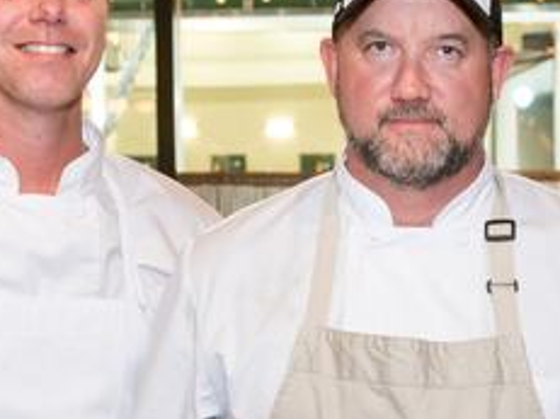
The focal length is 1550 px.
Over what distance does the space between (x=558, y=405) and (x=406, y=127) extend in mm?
366

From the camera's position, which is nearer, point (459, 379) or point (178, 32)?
point (459, 379)

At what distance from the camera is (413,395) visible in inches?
68.5

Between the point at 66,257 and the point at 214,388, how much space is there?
12.4 inches

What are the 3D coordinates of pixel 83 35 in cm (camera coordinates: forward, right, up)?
(202, -26, 23)

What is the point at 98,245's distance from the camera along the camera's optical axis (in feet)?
6.77

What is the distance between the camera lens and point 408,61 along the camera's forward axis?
186 cm

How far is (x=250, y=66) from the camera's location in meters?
8.16

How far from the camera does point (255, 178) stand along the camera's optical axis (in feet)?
26.3

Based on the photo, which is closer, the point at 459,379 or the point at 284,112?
the point at 459,379

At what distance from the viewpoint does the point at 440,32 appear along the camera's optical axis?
6.14 ft

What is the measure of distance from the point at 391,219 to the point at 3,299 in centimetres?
52

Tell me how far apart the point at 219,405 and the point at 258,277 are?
16 cm

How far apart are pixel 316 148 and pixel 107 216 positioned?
604cm

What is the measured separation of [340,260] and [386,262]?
0.18 ft

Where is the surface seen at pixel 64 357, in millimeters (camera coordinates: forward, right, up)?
(1978, -278, -190)

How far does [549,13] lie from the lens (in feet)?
26.4

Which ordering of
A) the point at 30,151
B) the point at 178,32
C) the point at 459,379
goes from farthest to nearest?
the point at 178,32, the point at 30,151, the point at 459,379

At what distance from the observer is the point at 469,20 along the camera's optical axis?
1.89 metres

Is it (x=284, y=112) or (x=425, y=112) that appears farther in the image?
(x=284, y=112)

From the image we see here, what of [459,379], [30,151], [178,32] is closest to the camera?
[459,379]

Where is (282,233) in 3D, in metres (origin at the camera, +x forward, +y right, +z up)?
(1.90, 0.00, -0.03)

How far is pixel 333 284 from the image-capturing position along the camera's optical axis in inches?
72.5
